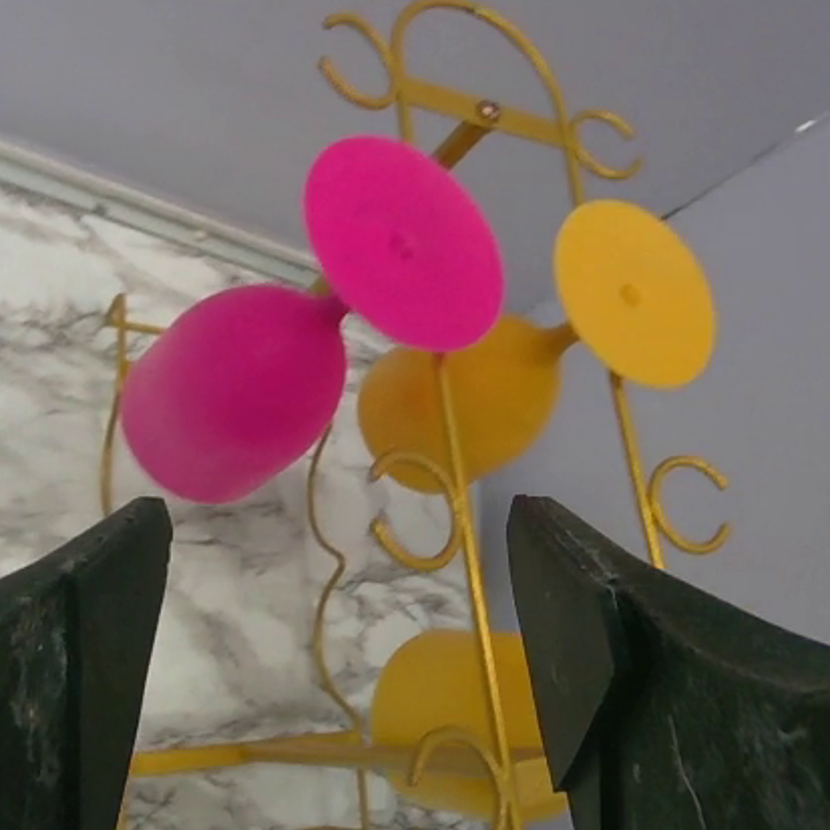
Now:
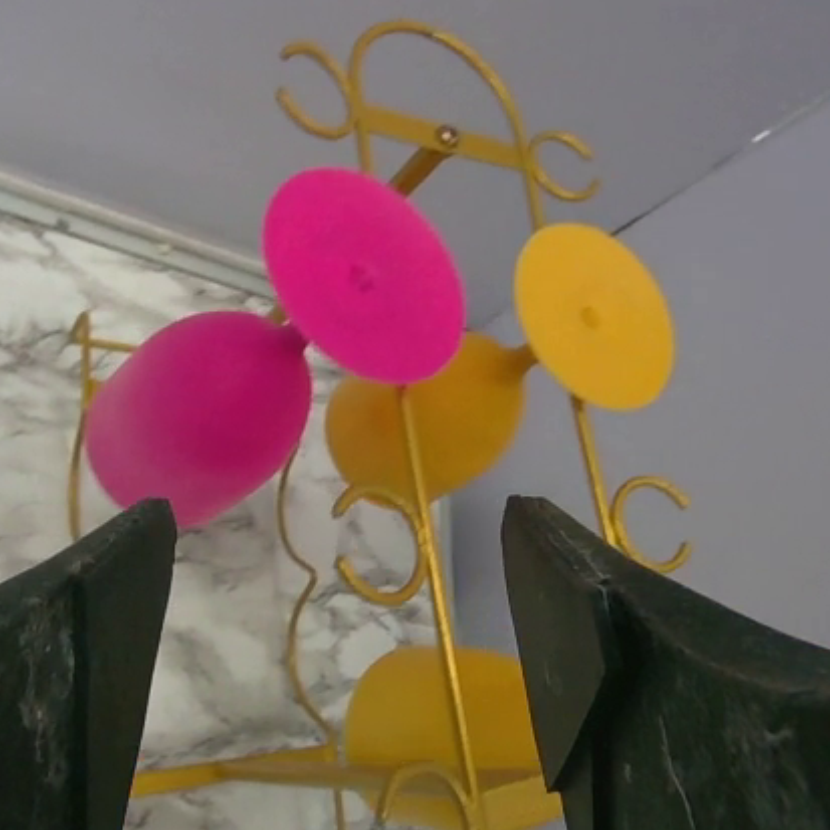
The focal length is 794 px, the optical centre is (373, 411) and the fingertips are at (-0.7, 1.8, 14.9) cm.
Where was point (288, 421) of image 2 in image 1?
[321, 398]
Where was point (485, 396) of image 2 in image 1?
[521, 378]
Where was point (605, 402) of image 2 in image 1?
[645, 379]
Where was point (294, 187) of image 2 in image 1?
[335, 154]
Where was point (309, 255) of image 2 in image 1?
[350, 222]
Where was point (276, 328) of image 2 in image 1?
[314, 300]
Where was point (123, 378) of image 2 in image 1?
[156, 355]
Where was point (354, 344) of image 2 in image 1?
[394, 310]
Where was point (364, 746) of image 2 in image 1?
[390, 729]
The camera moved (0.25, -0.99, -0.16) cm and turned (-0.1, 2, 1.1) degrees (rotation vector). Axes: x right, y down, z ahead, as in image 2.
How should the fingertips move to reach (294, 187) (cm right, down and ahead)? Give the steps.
Match in image 1: (335, 154)
Lens distortion: small
With the camera's turn undone = (335, 154) rotated by (0.1, -2, -1.1) degrees = (302, 153)
Disparity in y = 153 − 187 = -34 px
Pixels from centre = 153 − 411 = -258 px
Depth = (focal length × move down − pixels from centre × move ahead) ÷ disparity = (794 × (-0.99) − (-258) × (-0.16)) ÷ (-34) = (-786.06 − 41.28) ÷ (-34) = -827.34 ÷ (-34) = 24.3 cm
Right of the camera = (x − centre x) × depth ÷ focal length = (294 − 373) × 24.3 ÷ 794 = -2.4 cm
Down from the camera = (y − centre y) × depth ÷ focal length = (187 − 411) × 24.3 ÷ 794 = -6.9 cm
From the fingertips = (right, down, depth) − fingertips = (-2.4, -6.9, 24.3) − (-0.7, 1.8, 14.9) = (-1.7, -8.7, 9.4) cm
If I closed now, would that point be between the fingertips? no
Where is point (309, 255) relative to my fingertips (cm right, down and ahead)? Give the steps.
Match in image 1: (350, 222)
Lens distortion: small
With the camera's turn undone = (350, 222) rotated by (0.1, -2, -1.1) degrees = (319, 221)
Disparity in y = 221 − 255 = -34 px
Pixels from centre = 221 − 411 = -190 px
Depth = (focal length × move down − pixels from centre × move ahead) ÷ disparity = (794 × (-0.99) − (-190) × (-0.16)) ÷ (-34) = (-786.06 − 30.4) ÷ (-34) = -816.46 ÷ (-34) = 24.0 cm
Right of the camera = (x − centre x) × depth ÷ focal length = (309 − 373) × 24.0 ÷ 794 = -1.9 cm
Down from the camera = (y − centre y) × depth ÷ focal length = (255 − 411) × 24.0 ÷ 794 = -4.7 cm
From the fingertips = (right, down, depth) − fingertips = (-1.9, -4.7, 24.0) − (-0.7, 1.8, 14.9) = (-1.2, -6.5, 9.1) cm
If I closed now, would that point be between the fingertips? no
